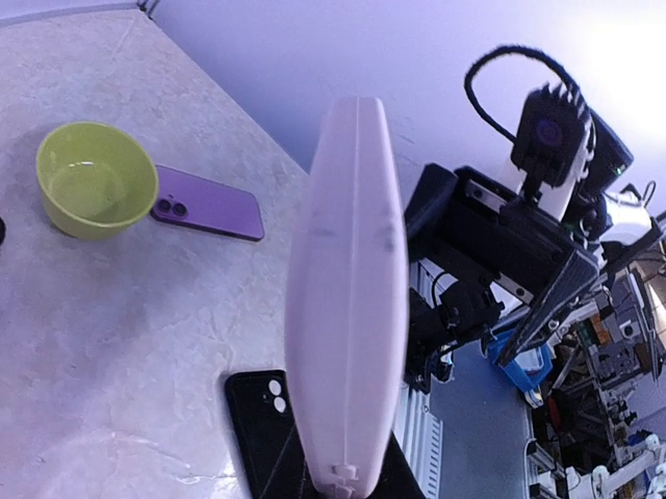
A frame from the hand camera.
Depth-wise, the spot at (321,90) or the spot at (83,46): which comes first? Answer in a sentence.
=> When the spot at (321,90) and the spot at (83,46) are compared by distance to the camera, the closer is the spot at (83,46).
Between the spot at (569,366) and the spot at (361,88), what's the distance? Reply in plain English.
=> Straight-line distance, the spot at (569,366) to the spot at (361,88): 152.7 inches.
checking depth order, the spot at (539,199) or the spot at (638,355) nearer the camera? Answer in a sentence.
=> Between the spot at (539,199) and the spot at (638,355), the one that comes first in depth is the spot at (539,199).
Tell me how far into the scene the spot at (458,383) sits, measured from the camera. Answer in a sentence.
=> The depth at the spot at (458,383) is 24.1 inches.
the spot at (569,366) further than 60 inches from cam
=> Yes
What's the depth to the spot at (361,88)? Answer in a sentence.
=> Looking through the camera, the spot at (361,88) is about 23.3 inches away.
